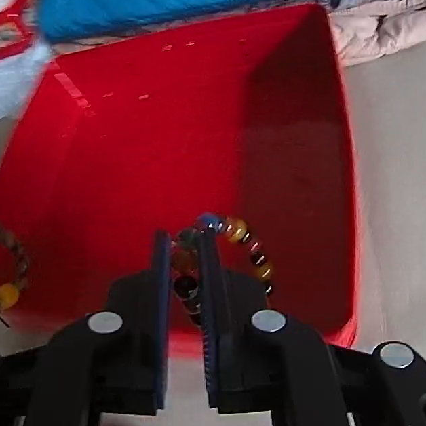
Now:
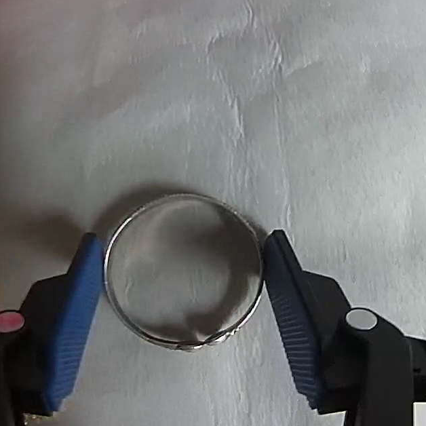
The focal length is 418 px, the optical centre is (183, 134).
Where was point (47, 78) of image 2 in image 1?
out of view
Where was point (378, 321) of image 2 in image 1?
on the gripper
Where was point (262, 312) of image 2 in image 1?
out of view
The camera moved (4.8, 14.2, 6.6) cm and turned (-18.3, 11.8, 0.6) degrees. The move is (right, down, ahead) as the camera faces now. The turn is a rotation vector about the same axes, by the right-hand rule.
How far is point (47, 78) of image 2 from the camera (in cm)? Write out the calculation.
Match in image 1: out of view, so can't triangulate
Depth by eye ≈ 16.0 cm
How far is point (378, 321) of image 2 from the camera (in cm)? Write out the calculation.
Match in image 1: it moves with the camera, so can't triangulate
Depth by eye ≈ 7.4 cm
